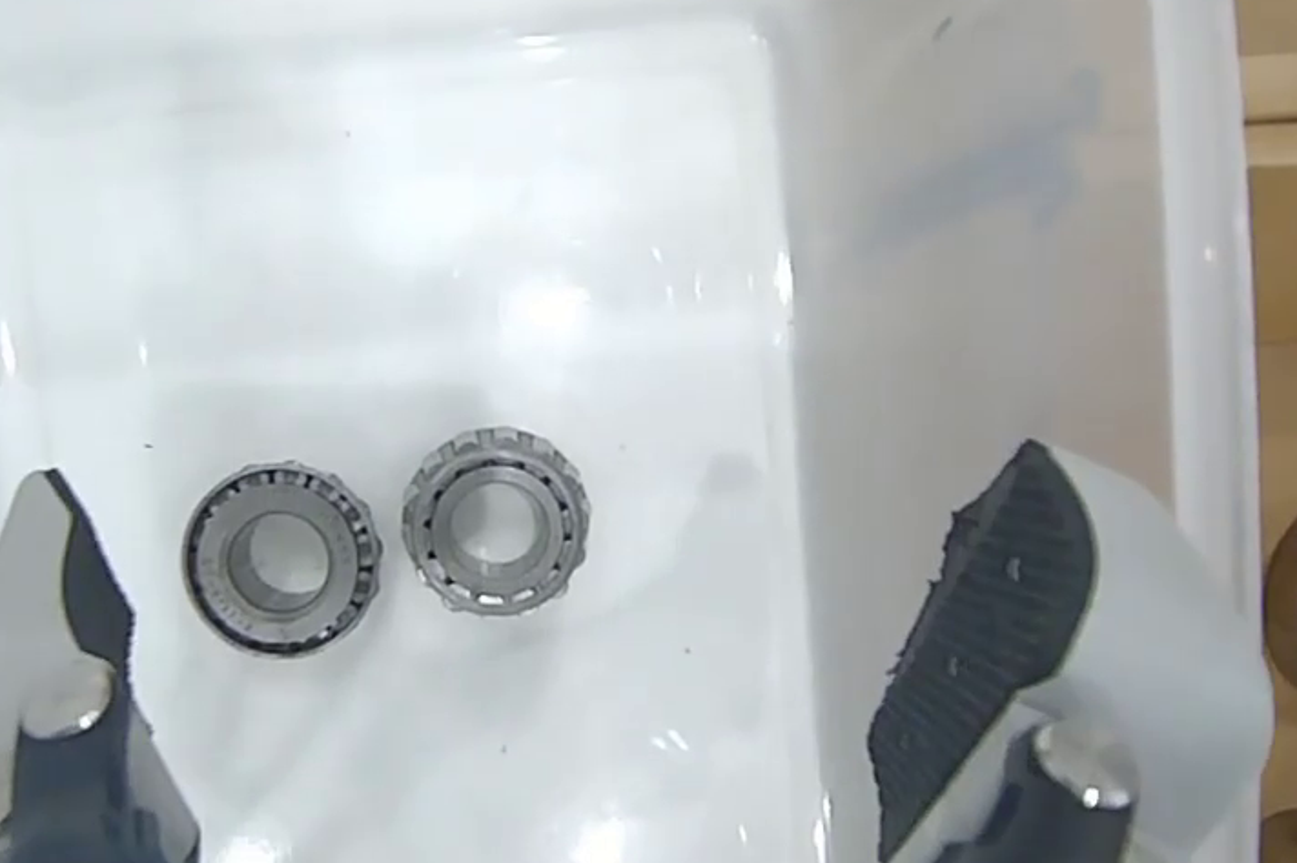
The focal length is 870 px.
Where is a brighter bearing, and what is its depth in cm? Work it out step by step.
Pixel: (498, 521)
Endpoints: (482, 429), (509, 617)
Apparent span = √((509 - 482)² + (617 - 429)²) = 190 px
Real span ≈ 3.8 cm
Depth = focal length · real span / apparent span = 870 · 3.8 / 190 = 17.4 cm
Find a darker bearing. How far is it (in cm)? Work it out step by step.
Pixel: (279, 559)
Endpoints: (185, 546), (378, 572)
Apparent span = √((378 - 185)² + (572 - 546)²) = 195 px
Real span ≈ 3.7 cm
Depth = focal length · real span / apparent span = 870 · 3.7 / 195 = 16.5 cm
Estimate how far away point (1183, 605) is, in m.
0.077
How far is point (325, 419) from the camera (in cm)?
18.1
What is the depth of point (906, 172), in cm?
14.3
